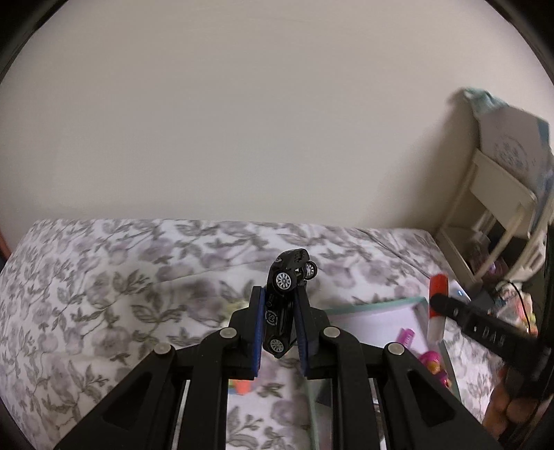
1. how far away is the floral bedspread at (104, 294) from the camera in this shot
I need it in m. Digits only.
0.270
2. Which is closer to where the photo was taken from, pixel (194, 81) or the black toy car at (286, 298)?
black toy car at (286, 298)
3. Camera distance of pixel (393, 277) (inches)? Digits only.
14.3
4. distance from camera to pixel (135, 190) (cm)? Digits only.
39.3
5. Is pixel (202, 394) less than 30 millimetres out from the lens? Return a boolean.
false
